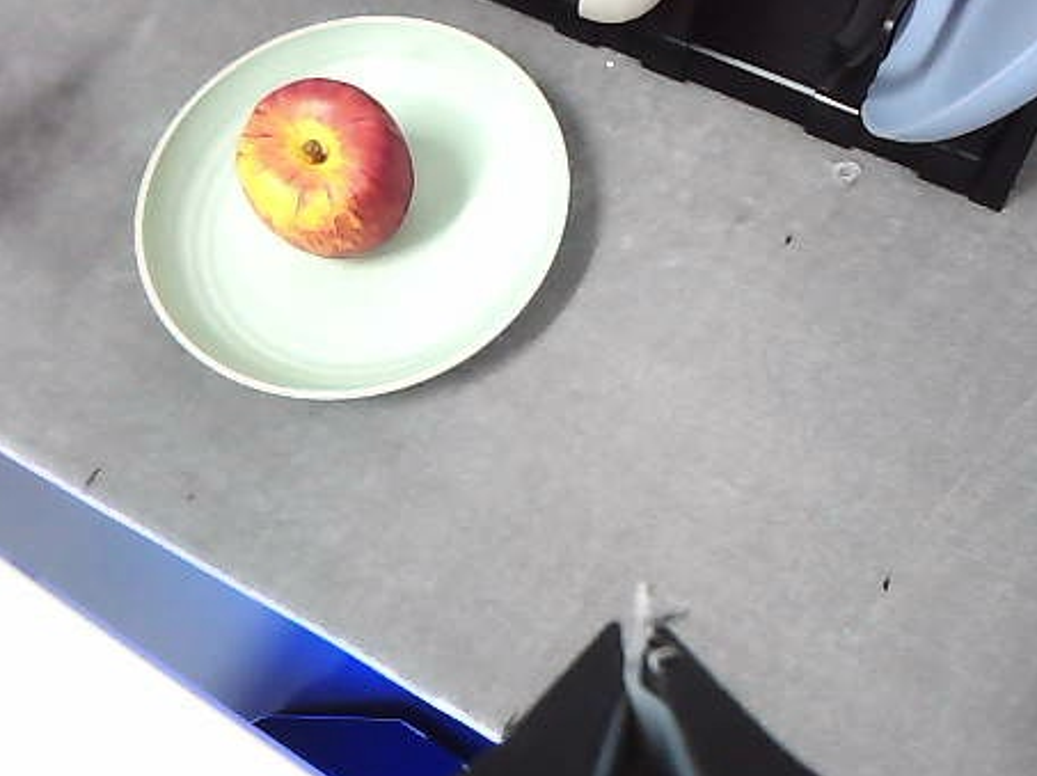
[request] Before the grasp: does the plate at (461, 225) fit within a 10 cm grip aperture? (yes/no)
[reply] no
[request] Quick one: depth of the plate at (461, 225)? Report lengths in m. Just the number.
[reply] 0.487
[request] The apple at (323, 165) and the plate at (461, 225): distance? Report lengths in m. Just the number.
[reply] 0.074
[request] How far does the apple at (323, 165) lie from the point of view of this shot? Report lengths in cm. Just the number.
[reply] 43.1
